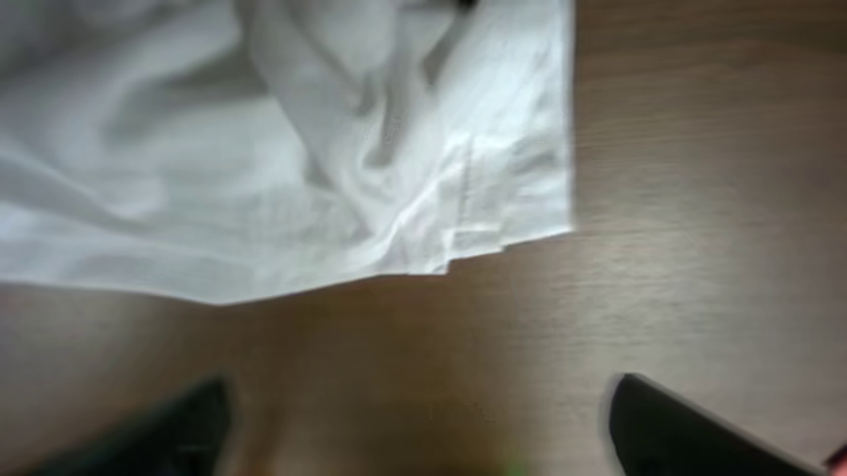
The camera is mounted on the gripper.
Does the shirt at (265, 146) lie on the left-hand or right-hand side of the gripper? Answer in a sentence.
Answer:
To grasp the shirt at (265, 146), the jaws have to slide left.
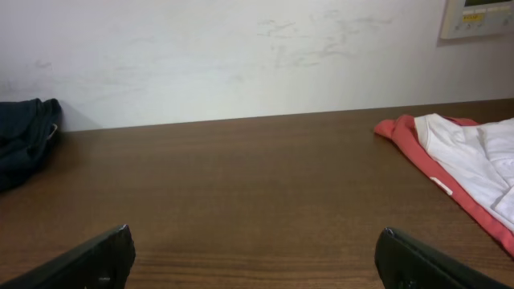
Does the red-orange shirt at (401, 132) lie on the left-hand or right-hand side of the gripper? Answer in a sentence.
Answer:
To grasp the red-orange shirt at (401, 132), the jaws have to slide right.
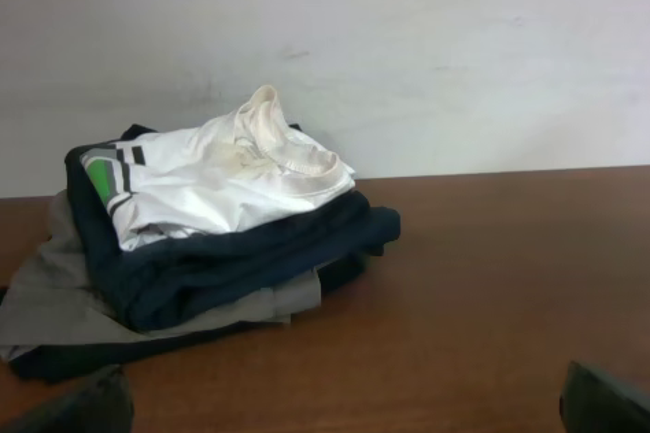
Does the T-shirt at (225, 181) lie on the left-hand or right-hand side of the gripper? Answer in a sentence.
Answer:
To grasp the T-shirt at (225, 181), the jaws have to slide left.
